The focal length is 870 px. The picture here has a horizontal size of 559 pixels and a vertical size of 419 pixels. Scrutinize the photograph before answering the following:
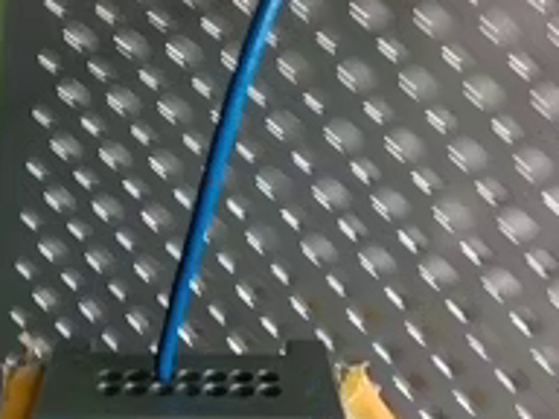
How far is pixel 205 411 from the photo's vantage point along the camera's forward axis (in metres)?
0.112

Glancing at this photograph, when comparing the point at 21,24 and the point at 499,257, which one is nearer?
the point at 499,257

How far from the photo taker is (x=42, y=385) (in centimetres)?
11.8

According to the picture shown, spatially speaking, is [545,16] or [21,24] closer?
[545,16]

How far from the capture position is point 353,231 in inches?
11.96

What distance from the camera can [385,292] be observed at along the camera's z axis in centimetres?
30.2

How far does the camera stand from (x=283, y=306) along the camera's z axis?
310 millimetres

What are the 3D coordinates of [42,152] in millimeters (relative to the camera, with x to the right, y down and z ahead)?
(-89, -22, 322)

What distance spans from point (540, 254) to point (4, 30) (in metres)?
0.203

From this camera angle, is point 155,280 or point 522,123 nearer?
point 522,123

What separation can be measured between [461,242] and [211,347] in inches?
3.74

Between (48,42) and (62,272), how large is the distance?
0.279ft

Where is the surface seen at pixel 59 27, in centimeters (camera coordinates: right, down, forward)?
(-7.9, -6.6, 31.5)

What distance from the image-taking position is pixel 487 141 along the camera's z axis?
28.9 cm

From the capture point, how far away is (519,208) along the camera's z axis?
0.289 m

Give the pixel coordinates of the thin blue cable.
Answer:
[222, 146]

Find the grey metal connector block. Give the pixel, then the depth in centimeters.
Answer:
[190,408], 11.3 centimeters

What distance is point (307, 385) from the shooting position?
11.9cm
